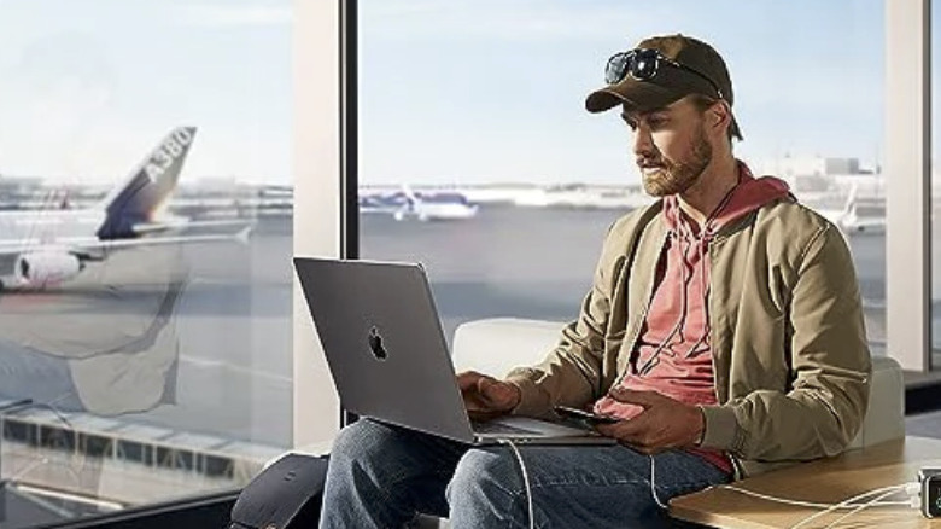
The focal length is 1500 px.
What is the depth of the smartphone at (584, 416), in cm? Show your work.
Edge pixels: (555, 408), (617, 422)
True size across the view ≈ 10.1 cm
Apparent size = √((617 − 555)² + (422 − 408)²) = 64 px
Distance = focal length × true size / apparent size = 1500 × 10.1 / 64 = 236.7 cm
